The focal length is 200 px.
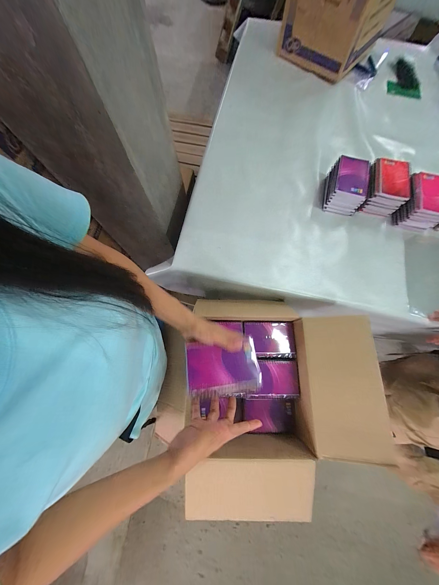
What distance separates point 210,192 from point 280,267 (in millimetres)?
326

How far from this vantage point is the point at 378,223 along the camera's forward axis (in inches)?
25.66

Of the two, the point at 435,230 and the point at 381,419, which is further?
the point at 435,230

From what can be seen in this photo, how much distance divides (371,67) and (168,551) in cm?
275.7

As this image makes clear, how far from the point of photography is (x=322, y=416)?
1.511ft

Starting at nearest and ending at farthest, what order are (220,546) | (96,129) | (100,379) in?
(100,379)
(96,129)
(220,546)

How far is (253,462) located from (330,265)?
542 millimetres

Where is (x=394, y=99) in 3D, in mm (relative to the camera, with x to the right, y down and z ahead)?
(736, -813, 851)

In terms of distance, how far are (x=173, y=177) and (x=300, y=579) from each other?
7.386 feet

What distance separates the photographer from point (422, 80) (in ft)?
2.869

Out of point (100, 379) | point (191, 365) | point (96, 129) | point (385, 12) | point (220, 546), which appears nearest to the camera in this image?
point (100, 379)

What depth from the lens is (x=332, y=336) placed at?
478 millimetres

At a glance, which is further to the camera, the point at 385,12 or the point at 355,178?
the point at 385,12

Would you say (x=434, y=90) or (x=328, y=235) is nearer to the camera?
(x=328, y=235)

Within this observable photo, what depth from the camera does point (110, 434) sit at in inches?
8.22

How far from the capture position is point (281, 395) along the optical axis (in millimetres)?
522

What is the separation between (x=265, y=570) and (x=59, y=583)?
1.260 metres

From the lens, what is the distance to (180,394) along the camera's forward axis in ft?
1.609

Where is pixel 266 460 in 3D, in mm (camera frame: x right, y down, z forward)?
(99, 357, 429)

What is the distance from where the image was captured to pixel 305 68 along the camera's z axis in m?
0.816

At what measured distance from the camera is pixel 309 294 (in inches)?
22.78

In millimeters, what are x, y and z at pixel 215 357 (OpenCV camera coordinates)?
(-7, 120, 372)

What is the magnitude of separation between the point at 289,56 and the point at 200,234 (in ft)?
3.000
